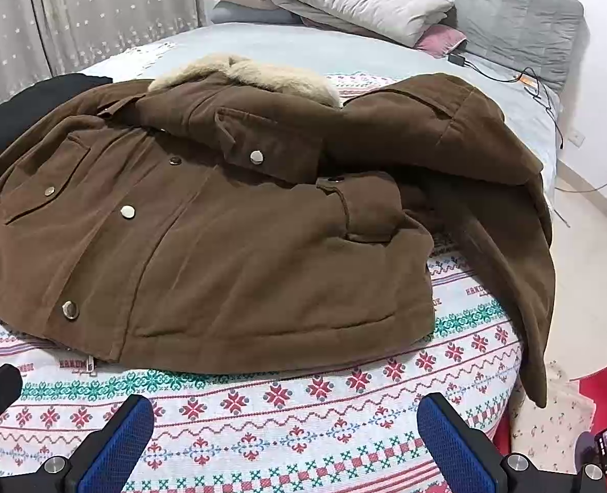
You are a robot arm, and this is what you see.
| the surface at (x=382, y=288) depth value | 22 cm |
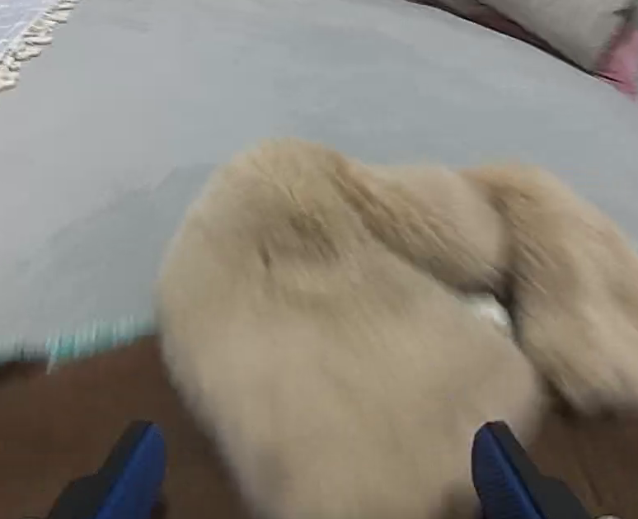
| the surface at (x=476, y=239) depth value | 22 cm |
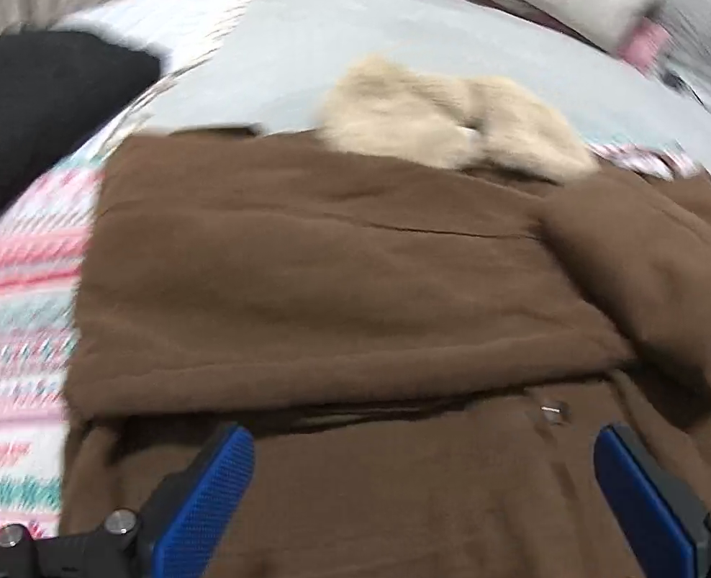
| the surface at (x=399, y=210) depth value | 29 cm |
